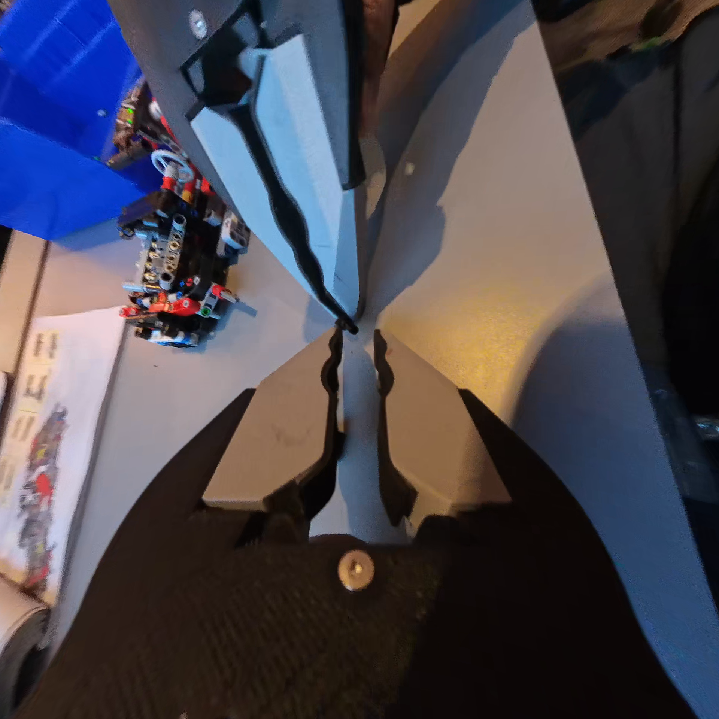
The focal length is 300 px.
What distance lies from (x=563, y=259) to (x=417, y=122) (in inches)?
4.66

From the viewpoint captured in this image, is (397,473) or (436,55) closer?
(397,473)

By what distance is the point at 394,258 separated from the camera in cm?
16.2

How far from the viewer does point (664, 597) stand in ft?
0.300

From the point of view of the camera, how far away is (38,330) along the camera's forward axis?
1.162 feet

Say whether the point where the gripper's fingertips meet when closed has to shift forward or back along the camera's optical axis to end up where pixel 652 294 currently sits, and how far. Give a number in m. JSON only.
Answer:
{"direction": "forward", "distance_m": 0.032}

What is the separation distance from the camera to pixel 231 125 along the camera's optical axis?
0.367 feet

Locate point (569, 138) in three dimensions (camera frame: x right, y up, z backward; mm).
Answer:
(93, 98, -133)

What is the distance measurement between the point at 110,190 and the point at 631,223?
42.5cm

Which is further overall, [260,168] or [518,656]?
[260,168]

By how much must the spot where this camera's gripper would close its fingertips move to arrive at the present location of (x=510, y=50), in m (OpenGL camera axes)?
(0.079, 0.145, -0.004)

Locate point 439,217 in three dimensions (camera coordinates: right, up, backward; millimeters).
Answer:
(41, 73, -155)

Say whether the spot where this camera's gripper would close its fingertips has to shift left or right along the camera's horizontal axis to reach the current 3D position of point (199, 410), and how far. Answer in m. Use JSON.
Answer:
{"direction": "left", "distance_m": 0.110}

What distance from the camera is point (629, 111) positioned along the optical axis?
0.689ft

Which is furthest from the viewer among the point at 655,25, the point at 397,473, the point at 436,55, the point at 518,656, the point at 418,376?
the point at 655,25

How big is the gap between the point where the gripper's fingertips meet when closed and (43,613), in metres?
0.319

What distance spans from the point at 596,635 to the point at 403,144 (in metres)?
0.211

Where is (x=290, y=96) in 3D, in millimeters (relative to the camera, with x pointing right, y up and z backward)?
(-22, 83, -95)

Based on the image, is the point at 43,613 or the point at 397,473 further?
the point at 43,613

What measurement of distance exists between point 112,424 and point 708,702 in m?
0.350

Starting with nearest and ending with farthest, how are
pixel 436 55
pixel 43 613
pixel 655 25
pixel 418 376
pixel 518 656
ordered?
pixel 518 656 < pixel 418 376 < pixel 436 55 < pixel 43 613 < pixel 655 25

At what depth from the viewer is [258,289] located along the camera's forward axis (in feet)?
0.674

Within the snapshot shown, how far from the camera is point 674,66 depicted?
202 millimetres

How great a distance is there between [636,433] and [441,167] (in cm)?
14.9

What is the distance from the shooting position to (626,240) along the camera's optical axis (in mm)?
198

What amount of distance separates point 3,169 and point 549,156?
421 mm

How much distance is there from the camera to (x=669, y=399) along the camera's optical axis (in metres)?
0.172
